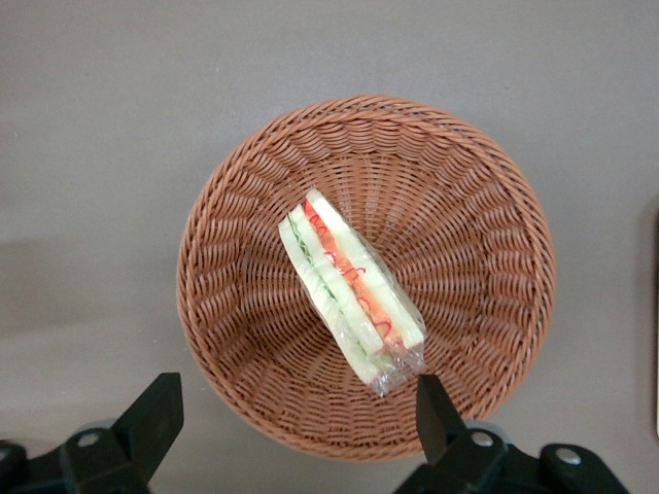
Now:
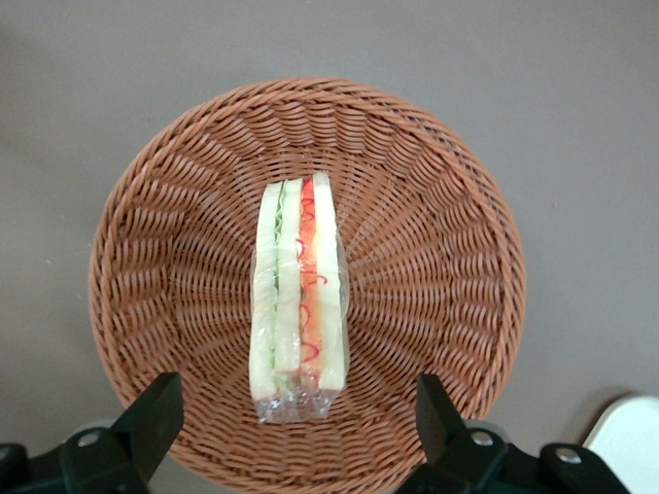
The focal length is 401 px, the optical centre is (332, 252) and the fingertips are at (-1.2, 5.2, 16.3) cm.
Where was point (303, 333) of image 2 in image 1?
[371, 318]
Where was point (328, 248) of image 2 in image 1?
[351, 244]
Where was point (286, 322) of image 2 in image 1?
[355, 317]
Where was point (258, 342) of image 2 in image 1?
[344, 342]
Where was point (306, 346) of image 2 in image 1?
[379, 325]
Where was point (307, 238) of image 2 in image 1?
[331, 247]
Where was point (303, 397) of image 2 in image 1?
[399, 362]
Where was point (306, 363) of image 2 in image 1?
[386, 337]
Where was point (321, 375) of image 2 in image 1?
[402, 339]
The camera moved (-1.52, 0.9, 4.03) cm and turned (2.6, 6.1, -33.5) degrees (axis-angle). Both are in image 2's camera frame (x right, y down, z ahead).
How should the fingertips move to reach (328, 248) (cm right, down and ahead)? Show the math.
In image 1: (351, 244)
Lens distortion: small
Corrected for the turn = (351, 244) rotated by (-2.6, -6.1, 33.5) degrees = (307, 261)
Shift in x = 307 - 328 = -21 px
Pixels from centre = 307 - 332 = -25 px
Depth = (focal length × move right - pixels from centre × move ahead) / shift = (401 × (-1.52) - (-25) × 4.03) / (-21) = (-609.52 - (-100.75)) / (-21) = -508.77 / (-21) = 24.2 cm
Right of the camera = (x - centre x) × depth / focal length = (328 - 332) × 24.2 / 401 = -0.2 cm
Down from the camera = (y - centre y) × depth / focal length = (248 - 252) × 24.2 / 401 = -0.2 cm
From the fingertips = (right, down, depth) - fingertips = (-0.2, -0.2, 24.2) - (-1.2, 5.2, 16.3) = (1.0, -5.4, 7.9) cm
Between the fingers? no
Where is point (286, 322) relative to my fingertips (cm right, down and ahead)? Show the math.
In image 1: (355, 317)
Lens distortion: small
Corrected for the turn = (355, 317) rotated by (-2.6, -6.1, 33.5) degrees = (269, 325)
Shift in x = 269 - 286 = -17 px
Pixels from centre = 269 - 332 = -63 px
Depth = (focal length × move right - pixels from centre × move ahead) / shift = (401 × (-1.52) - (-63) × 4.03) / (-17) = (-609.52 - (-253.89)) / (-17) = -355.63 / (-17) = 20.9 cm
Right of the camera = (x - centre x) × depth / focal length = (286 - 332) × 20.9 / 401 = -2.4 cm
Down from the camera = (y - centre y) × depth / focal length = (322 - 252) × 20.9 / 401 = 3.6 cm
From the fingertips = (right, down, depth) - fingertips = (-2.4, 3.6, 20.9) - (-1.2, 5.2, 16.3) = (-1.2, -1.6, 4.6) cm
Between the fingers? no
